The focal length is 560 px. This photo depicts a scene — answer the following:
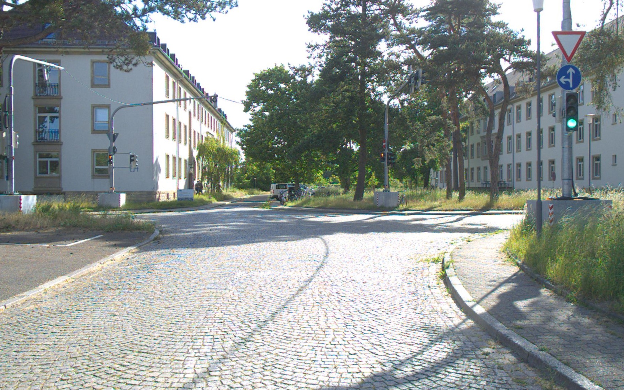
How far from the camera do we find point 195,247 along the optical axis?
14.4 metres

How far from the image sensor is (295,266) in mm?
10601

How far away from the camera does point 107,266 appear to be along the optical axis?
1163 centimetres

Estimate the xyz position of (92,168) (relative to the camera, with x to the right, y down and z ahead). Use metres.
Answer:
(-17.73, -2.06, 45.30)

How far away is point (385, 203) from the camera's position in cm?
3480

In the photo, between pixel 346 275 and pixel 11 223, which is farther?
pixel 11 223

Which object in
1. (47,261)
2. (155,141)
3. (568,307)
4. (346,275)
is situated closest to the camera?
(568,307)

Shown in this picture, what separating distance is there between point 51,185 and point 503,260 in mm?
42115

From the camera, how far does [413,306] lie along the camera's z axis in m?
7.49

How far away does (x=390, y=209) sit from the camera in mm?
34238

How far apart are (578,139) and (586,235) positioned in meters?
53.1

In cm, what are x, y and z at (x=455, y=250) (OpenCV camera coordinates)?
(337, 125, 1311)

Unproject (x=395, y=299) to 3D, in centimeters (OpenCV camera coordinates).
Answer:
(116, 139, 778)

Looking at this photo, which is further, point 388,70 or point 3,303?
point 388,70

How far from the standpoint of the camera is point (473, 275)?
362 inches

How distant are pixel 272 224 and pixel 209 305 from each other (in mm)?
15253

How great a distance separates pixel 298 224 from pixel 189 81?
39.7 meters

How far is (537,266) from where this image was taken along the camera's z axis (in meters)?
9.22

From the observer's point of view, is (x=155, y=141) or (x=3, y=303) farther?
(x=155, y=141)

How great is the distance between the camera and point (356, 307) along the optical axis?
7.19 metres

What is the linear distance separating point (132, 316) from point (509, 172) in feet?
239

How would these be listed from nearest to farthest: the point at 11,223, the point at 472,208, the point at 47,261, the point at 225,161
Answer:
the point at 47,261 → the point at 11,223 → the point at 472,208 → the point at 225,161

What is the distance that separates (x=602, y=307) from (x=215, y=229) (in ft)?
48.9
